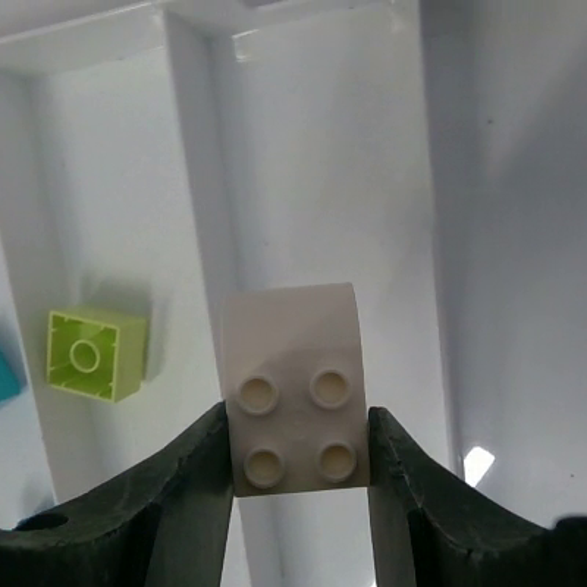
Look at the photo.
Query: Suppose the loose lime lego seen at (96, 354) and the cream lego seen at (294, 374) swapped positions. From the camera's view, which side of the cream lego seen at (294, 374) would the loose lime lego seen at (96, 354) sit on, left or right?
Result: right
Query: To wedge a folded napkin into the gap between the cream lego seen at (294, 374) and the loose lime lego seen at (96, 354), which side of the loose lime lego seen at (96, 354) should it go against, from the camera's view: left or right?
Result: right
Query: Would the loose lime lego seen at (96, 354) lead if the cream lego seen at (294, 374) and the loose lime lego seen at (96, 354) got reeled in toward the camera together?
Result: no
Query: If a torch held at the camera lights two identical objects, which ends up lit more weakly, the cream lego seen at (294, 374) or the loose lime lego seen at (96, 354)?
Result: the loose lime lego
